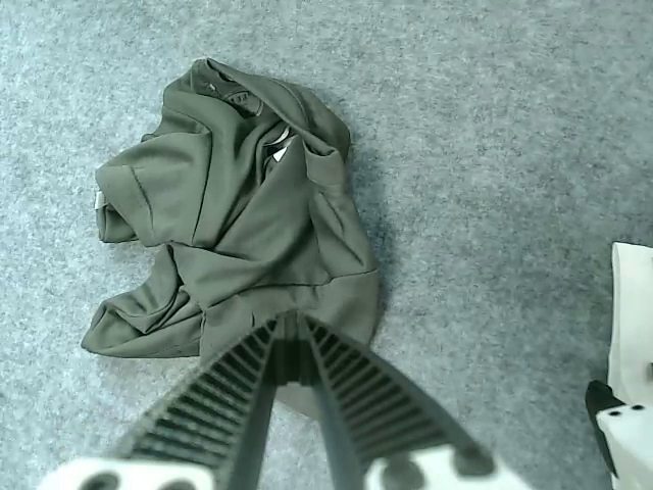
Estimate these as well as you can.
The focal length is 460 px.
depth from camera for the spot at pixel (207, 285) 0.289 metres.
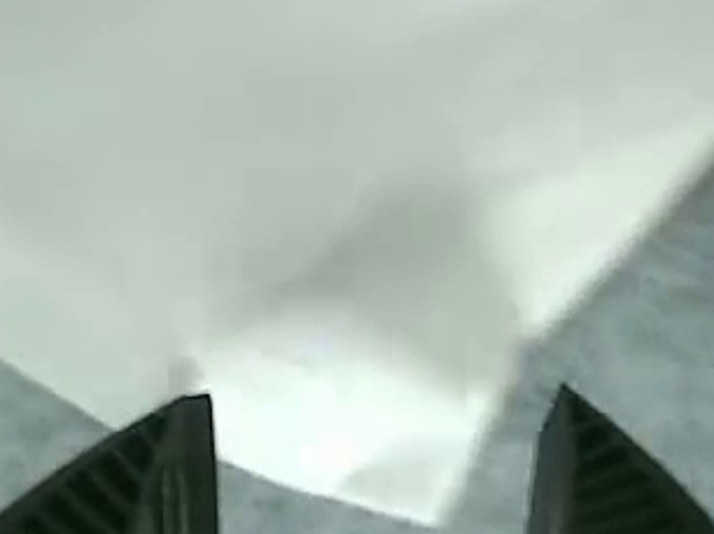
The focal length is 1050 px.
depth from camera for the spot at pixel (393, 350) 0.143 metres.
